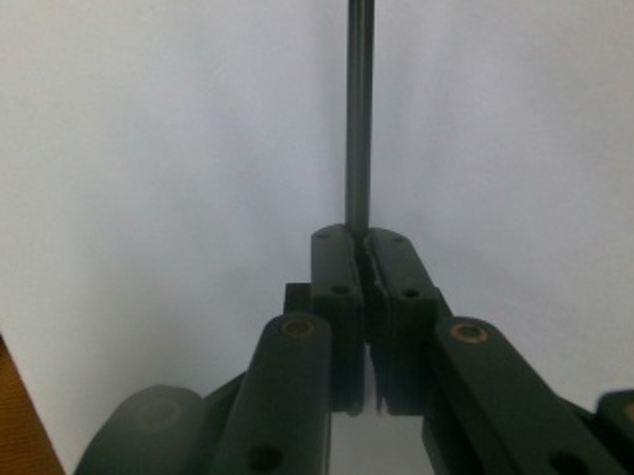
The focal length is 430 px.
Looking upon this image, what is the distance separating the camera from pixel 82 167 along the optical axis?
0.446ft

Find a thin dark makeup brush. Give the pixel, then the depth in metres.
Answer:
[359, 109], 0.085 metres

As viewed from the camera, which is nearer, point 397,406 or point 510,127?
point 397,406

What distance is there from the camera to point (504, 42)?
0.12m

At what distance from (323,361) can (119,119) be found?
0.365 feet

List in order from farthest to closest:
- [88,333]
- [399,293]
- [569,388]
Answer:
[88,333], [569,388], [399,293]

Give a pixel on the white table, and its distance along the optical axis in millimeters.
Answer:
(145,149), 133 millimeters

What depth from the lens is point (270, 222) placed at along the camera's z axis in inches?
4.96

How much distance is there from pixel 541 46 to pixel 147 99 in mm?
117

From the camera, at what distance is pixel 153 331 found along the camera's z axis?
0.13 meters

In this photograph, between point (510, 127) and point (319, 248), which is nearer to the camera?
point (319, 248)

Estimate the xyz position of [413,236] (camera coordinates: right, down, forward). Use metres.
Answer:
(0.027, 0.000, 0.120)

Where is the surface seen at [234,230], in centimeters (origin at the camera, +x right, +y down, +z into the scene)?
(-2.4, -0.2, 12.7)

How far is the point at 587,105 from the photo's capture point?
0.378 ft

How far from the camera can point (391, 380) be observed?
0.07 metres

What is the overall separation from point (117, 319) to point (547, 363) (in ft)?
0.40

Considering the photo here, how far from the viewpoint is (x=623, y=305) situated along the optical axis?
110 millimetres

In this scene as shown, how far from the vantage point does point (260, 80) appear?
12.9 cm

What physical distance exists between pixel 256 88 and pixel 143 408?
10.0 centimetres
